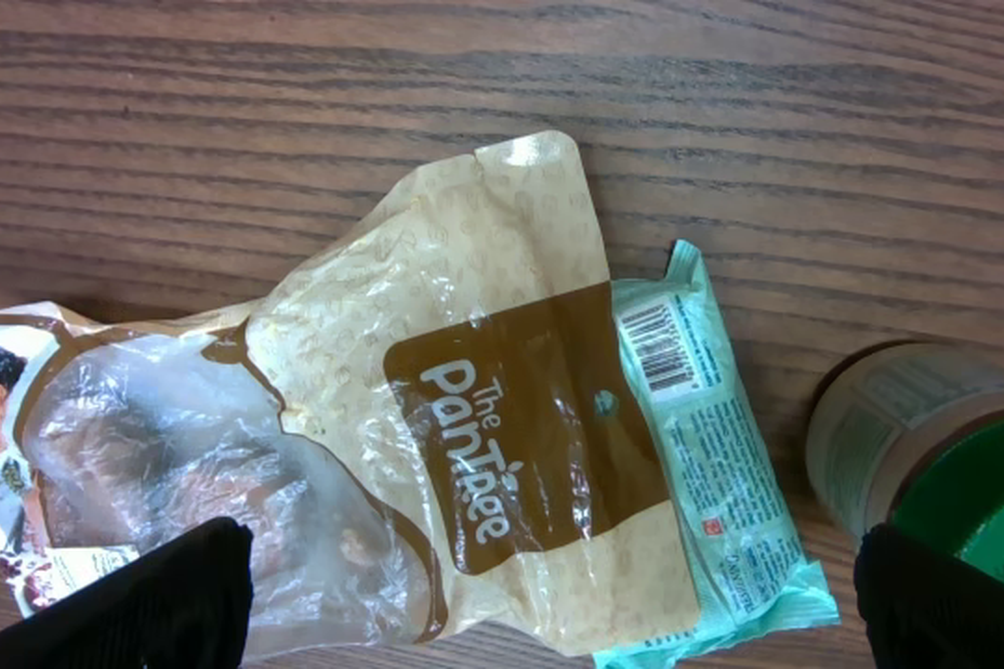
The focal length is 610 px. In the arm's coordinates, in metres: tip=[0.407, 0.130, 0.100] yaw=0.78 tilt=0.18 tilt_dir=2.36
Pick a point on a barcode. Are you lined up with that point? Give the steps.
Barcode: at (646, 324)
Where the gripper would land: (570, 398)
Error right in the image: about 0.020 m
Error up in the image: about 0.018 m
Image right, in the arm's axes = (cos(yaw), sin(yaw)) = (cos(0.78), sin(0.78)) = (0.711, 0.703)
Image up, in the arm's axes = (-sin(yaw), cos(yaw)) = (-0.703, 0.711)
Move = error right * image right + error up * image up = 0.020 * (0.711, 0.703) + 0.018 * (-0.703, 0.711) = (0.002, 0.027) m
Target = tip + move = (0.407, 0.130) + (0.002, 0.027) = (0.409, 0.157) m
Length of the move = sqrt(0.002^2 + 0.027^2) = 0.027 m
Lined up (within 0.02 m)? 0.027 >= 0.02, so no
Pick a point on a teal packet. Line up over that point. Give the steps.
Teal packet: at (757, 582)
Where the gripper would land: (570, 398)
Error right in the image: about 0.057 m
Error up in the image: about -0.062 m
Image right, in the arm's axes = (cos(yaw), sin(yaw)) = (cos(0.78), sin(0.78)) = (0.711, 0.703)
Image up, in the arm's axes = (-sin(yaw), cos(yaw)) = (-0.703, 0.711)
Move = error right * image right + error up * image up = 0.057 * (0.711, 0.703) + (-0.062) * (-0.703, 0.711) = (0.084, -0.004) m
Target = tip + move = (0.407, 0.130) + (0.084, -0.004) = (0.491, 0.126) m
Length of the move = sqrt(0.084^2 + (-0.004)^2) = 0.084 m
Already lined up (within 0.02 m)? 0.084 >= 0.02, so no
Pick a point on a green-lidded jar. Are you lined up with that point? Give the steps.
Green-lidded jar: at (960, 456)
Where the gripper would land: (570, 398)
Error right in the image: about 0.084 m
Error up in the image: about 0.000 m
Image right, in the arm's axes = (cos(yaw), sin(yaw)) = (cos(0.78), sin(0.78)) = (0.711, 0.703)
Image up, in the arm's axes = (-sin(yaw), cos(yaw)) = (-0.703, 0.711)
Move = error right * image right + error up * image up = 0.084 * (0.711, 0.703) + 0.000 * (-0.703, 0.711) = (0.060, 0.059) m
Target = tip + move = (0.407, 0.130) + (0.060, 0.059) = (0.467, 0.189) m
Length of the move = sqrt(0.060^2 + 0.059^2) = 0.084 m
Lined up (within 0.02 m)? 0.084 >= 0.02, so no
